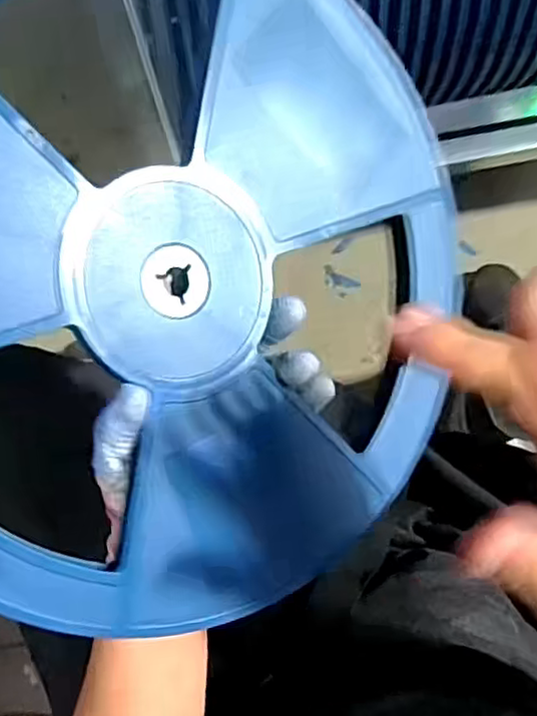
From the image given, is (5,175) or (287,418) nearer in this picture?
(5,175)

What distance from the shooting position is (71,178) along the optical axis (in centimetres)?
28.2

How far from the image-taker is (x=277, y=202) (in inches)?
13.34

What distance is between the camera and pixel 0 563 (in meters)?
0.262

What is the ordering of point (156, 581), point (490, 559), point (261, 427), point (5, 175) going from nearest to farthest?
point (490, 559) < point (5, 175) < point (156, 581) < point (261, 427)

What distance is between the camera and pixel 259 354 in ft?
1.072

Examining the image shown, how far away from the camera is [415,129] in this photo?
0.366 m

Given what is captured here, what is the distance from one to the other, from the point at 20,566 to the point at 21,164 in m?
0.169

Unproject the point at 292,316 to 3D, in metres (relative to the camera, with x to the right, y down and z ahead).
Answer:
(0.010, -0.019, 0.328)

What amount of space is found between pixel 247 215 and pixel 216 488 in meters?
0.131

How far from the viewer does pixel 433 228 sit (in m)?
0.376

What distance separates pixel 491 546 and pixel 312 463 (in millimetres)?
149

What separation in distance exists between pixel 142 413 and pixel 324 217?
141 mm

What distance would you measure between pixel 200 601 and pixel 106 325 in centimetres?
14.0

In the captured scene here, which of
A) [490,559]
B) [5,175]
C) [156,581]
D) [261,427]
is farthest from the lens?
[261,427]

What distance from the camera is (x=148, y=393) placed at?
0.297m

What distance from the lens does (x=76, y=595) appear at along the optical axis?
0.276 m

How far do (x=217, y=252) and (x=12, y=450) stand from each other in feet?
0.850

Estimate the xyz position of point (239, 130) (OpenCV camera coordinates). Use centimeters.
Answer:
(-1.5, -10.6, 32.9)

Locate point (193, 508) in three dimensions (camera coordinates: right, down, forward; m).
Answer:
(-0.036, 0.072, 0.307)

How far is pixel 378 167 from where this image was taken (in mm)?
365

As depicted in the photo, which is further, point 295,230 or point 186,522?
point 295,230
